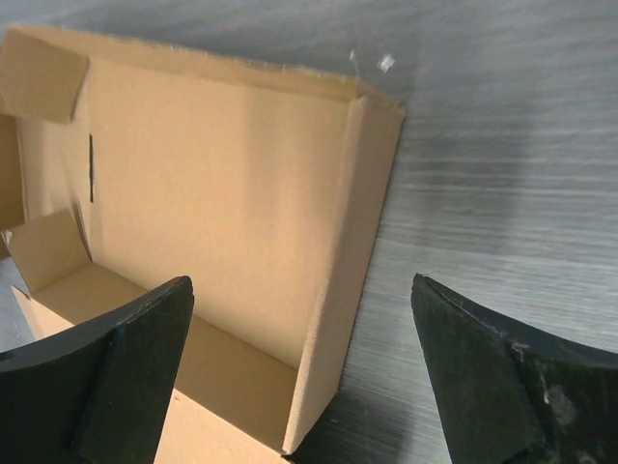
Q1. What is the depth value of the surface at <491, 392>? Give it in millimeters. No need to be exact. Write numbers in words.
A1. eighty-six millimetres

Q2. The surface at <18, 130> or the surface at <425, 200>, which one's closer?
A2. the surface at <425, 200>

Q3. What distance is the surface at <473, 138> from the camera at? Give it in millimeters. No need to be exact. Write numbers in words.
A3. one hundred eighty-two millimetres

